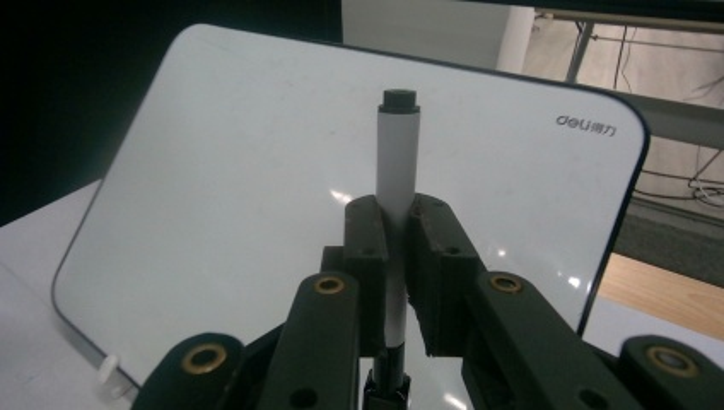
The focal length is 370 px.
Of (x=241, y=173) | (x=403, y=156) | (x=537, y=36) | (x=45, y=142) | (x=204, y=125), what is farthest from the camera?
(x=537, y=36)

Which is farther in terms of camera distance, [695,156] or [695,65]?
[695,65]

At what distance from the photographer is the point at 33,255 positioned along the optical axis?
422mm

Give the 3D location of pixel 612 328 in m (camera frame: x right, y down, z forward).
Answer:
(0.228, 0.113, 0.335)

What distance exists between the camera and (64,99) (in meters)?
0.532

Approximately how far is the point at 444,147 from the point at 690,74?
10.039 ft

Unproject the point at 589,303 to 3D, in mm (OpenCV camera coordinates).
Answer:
(115, 50, 185)

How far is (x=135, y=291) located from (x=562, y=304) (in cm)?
30.5

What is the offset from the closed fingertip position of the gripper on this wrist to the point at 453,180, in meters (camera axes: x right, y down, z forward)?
(0.047, -0.021, 0.114)

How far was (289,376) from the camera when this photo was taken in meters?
0.050

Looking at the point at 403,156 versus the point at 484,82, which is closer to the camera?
the point at 403,156

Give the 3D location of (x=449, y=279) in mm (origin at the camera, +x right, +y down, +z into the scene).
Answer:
(18, 15, 75)

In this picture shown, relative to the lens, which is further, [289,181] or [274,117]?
[274,117]

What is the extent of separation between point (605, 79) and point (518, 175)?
7.539ft

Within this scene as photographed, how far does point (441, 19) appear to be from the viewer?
1502 mm

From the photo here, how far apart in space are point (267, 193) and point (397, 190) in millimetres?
195

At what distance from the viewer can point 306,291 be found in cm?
6.9

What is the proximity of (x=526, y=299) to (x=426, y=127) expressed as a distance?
0.188m

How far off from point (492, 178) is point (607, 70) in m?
2.428

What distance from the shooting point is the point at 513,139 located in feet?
0.722

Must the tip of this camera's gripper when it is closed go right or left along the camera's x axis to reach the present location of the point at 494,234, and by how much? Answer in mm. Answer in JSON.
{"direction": "right", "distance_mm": 66}

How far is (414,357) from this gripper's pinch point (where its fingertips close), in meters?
0.126

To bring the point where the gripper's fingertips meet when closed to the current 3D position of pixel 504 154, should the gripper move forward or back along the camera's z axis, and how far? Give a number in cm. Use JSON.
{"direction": "forward", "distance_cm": 10.7}

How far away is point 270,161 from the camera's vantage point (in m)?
0.280

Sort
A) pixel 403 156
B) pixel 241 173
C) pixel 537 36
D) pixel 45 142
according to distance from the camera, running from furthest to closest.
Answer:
pixel 537 36
pixel 45 142
pixel 241 173
pixel 403 156

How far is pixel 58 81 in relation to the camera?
522 mm

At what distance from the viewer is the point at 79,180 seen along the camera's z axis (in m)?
0.574
